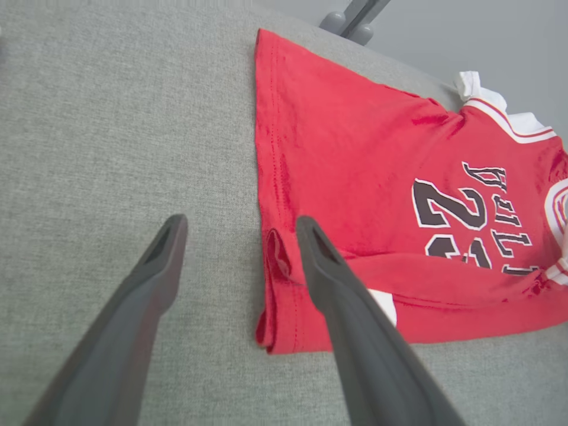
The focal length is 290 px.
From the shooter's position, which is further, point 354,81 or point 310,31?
point 310,31

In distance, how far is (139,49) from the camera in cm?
18.1

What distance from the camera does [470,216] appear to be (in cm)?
26.8

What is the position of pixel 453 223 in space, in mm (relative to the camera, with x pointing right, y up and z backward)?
(138, -8, -253)

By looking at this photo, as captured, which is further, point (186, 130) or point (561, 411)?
point (561, 411)

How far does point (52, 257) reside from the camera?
123mm

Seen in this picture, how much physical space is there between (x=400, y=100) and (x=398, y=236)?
13.9 cm

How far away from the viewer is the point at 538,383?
256 millimetres

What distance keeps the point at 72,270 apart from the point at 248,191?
0.10 meters

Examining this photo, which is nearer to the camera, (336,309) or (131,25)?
(336,309)

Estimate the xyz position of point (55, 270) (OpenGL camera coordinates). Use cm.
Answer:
(-10.6, -2.7, -12.2)

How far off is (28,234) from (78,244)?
2.2 centimetres

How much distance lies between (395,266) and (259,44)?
0.19 metres

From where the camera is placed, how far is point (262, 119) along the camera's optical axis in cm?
20.0

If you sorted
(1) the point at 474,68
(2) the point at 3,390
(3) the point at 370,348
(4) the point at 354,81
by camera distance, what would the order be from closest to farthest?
(3) the point at 370,348, (2) the point at 3,390, (4) the point at 354,81, (1) the point at 474,68

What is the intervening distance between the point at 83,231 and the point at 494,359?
29.7cm

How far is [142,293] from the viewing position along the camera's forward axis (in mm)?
68

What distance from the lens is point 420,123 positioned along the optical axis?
11.33 inches

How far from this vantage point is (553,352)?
277 millimetres

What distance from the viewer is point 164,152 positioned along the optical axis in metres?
0.16

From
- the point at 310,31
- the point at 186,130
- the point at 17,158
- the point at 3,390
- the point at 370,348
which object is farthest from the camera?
the point at 310,31

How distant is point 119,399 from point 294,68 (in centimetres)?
23.4

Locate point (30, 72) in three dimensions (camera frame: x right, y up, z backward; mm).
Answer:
(-144, 80, -143)
